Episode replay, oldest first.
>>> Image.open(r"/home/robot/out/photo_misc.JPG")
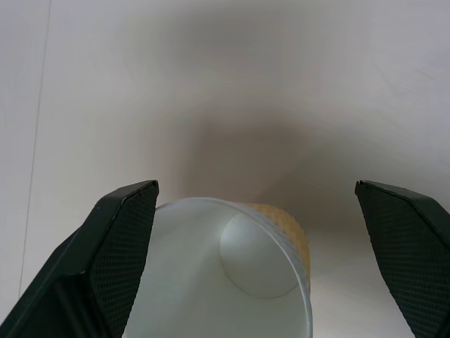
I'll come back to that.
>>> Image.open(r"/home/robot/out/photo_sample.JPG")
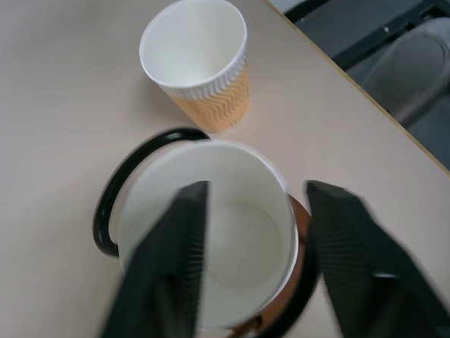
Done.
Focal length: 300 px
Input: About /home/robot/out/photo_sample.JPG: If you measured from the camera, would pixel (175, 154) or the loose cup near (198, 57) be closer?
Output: Pixel (175, 154).
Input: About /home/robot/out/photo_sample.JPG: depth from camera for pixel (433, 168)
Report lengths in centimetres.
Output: 21.4 cm.
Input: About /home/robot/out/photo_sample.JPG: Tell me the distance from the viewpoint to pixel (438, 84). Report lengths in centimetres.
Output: 34.7 cm.
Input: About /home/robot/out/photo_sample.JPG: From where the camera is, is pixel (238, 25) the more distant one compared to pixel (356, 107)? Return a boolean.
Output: False
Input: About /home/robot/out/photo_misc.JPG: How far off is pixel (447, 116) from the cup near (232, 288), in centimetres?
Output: 15.3 cm.
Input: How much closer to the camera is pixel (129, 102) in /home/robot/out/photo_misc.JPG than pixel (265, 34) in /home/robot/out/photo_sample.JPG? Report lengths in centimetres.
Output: 4.8 cm.
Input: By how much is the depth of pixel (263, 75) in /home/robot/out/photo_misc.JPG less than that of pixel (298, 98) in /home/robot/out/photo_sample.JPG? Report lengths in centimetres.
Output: 6.5 cm.
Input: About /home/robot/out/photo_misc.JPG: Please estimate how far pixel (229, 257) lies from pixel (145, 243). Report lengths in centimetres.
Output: 10.9 cm.
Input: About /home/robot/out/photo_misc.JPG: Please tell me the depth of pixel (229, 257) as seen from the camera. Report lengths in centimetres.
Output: 19.0 cm.
